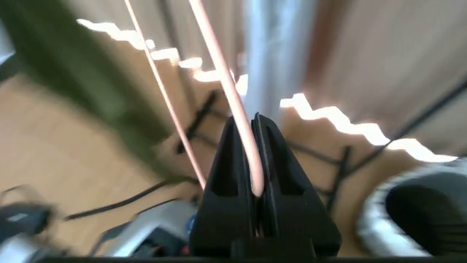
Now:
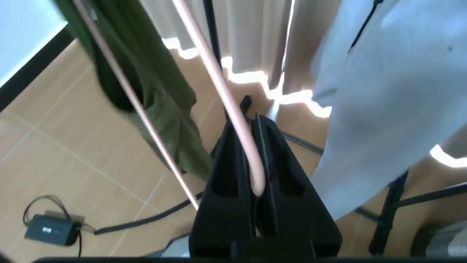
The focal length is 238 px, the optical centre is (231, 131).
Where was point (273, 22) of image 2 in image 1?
[230, 21]
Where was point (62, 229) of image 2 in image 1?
[34, 215]
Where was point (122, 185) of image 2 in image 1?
[96, 173]
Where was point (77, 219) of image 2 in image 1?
[48, 207]
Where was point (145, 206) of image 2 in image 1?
[117, 191]
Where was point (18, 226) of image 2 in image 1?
out of view
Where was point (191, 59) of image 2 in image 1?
[163, 57]
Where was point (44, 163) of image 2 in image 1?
[18, 155]
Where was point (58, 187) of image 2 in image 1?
[32, 177]
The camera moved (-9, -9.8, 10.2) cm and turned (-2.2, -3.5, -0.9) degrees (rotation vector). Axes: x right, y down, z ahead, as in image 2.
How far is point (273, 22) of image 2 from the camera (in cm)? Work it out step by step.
Match in image 1: (230, 21)
Lens distortion: small
Without the rotation = (230, 21) rotated by (2.2, 3.5, 0.9) degrees = (247, 10)
Shift in x = 247 − 273 = -26 px
Pixels from centre = 247 − 231 = 16 px
Depth = (focal length × move right − pixels from centre × move ahead) / shift = (238 × (-9) − 16 × 10.2) / (-26) = (-2142 − 163.2) / (-26) = -2305.2 / (-26) = 88.7 cm
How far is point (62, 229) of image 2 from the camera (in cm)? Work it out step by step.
Match in image 1: (34, 215)
Lens distortion: small
Without the rotation = (34, 215) rotated by (2.2, 3.5, 0.9) degrees = (58, 198)
Shift in y = 198 − 229 = -31 px
Pixels from centre = 198 − 131 = 67 px
Depth = (focal length × move down − pixels from centre × move ahead) / shift = (238 × (-9.8) − 67 × 10.2) / (-31) = (-2332.4 − 683.4) / (-31) = -3015.8 / (-31) = 97.3 cm
